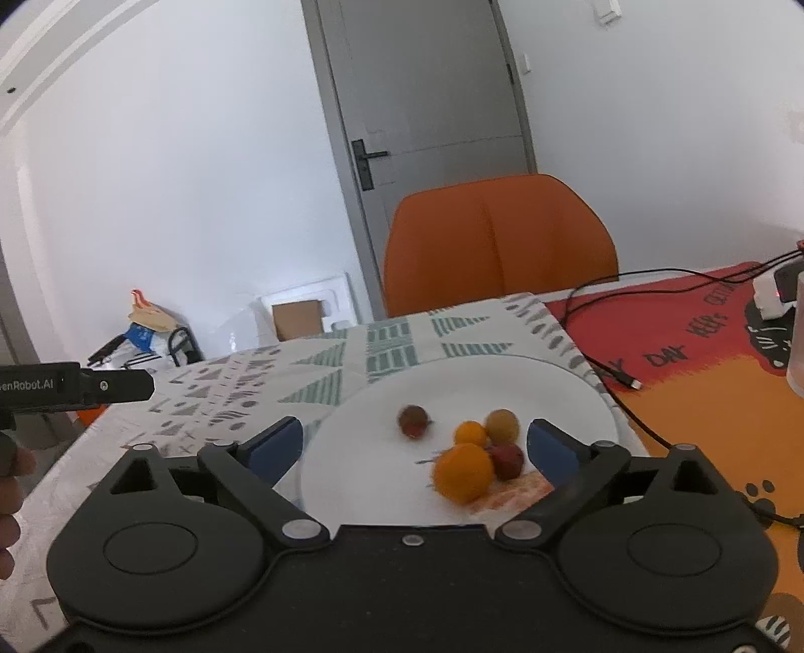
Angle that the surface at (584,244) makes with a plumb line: 25°
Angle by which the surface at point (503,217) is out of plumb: 24°
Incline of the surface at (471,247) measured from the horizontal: 68°
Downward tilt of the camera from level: 23°
